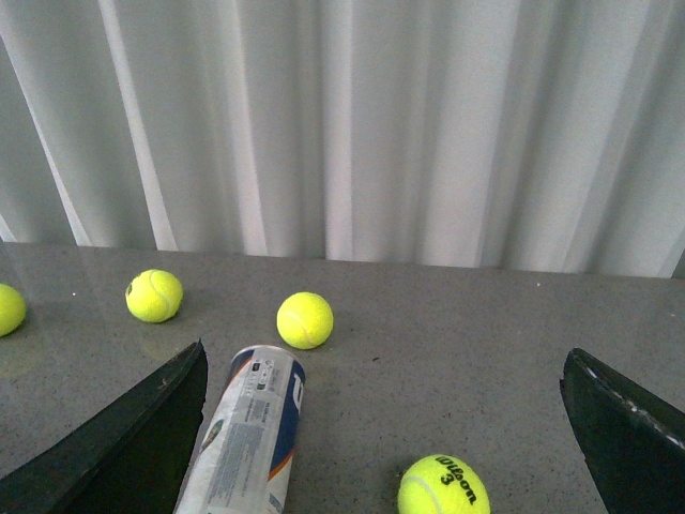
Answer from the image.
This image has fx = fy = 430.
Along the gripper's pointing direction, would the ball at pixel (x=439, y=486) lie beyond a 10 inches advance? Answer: no
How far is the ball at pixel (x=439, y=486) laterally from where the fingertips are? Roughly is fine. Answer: I need to move sideways to line up with the ball at pixel (x=439, y=486), and the move is 0.06 metres right.
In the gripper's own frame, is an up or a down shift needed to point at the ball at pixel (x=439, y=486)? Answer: In the gripper's own frame, pointing straight at the ball at pixel (x=439, y=486) requires the gripper to move down.
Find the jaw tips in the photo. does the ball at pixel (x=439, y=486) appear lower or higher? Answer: In the photo, the ball at pixel (x=439, y=486) appears lower than the jaw tips.
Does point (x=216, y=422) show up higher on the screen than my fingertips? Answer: No.
